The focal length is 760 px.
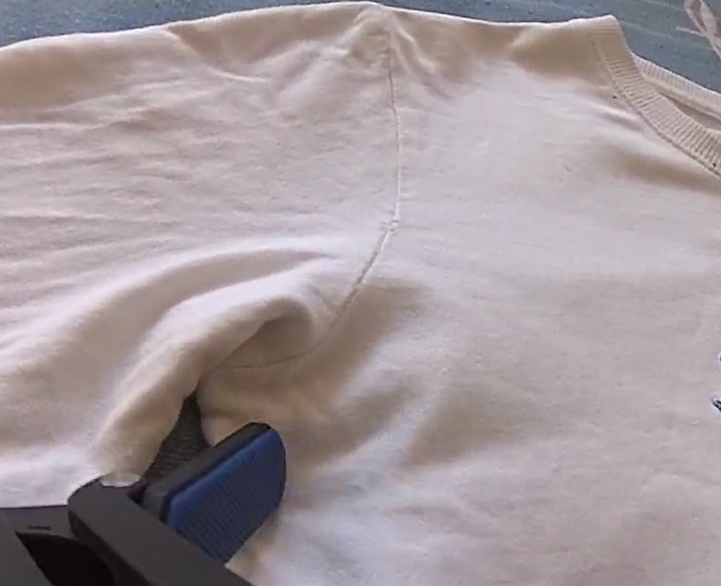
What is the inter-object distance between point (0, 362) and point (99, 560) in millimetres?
75

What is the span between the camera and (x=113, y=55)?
0.22 metres

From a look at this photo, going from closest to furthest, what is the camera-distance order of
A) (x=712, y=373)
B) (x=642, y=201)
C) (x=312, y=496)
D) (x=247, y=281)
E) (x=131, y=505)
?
(x=131, y=505), (x=312, y=496), (x=247, y=281), (x=712, y=373), (x=642, y=201)

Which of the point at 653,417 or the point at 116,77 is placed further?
the point at 116,77

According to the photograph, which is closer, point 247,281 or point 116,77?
point 247,281

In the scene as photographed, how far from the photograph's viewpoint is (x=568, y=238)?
225mm

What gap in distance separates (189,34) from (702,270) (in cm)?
18.6

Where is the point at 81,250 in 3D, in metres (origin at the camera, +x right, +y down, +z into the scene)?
(-0.070, -0.010, 0.179)

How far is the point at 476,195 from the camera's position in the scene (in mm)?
227

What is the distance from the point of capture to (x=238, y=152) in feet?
0.70

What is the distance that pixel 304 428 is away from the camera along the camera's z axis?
0.525 feet

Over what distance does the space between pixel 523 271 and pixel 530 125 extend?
0.237ft

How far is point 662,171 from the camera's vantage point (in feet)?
0.85

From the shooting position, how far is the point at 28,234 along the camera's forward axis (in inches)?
6.97

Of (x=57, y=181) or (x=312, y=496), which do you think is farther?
(x=57, y=181)

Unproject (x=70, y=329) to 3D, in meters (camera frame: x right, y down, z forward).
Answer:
(-0.064, 0.008, 0.157)

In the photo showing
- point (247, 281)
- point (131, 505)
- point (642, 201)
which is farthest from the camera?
point (642, 201)

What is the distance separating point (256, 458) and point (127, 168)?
3.97 inches

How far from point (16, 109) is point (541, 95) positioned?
18.4 centimetres

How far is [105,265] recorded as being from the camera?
0.586ft

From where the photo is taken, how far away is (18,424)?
0.14 meters

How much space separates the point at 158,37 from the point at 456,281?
0.12 m

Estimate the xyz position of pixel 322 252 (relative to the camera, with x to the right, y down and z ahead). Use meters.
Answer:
(-0.010, -0.010, 0.192)
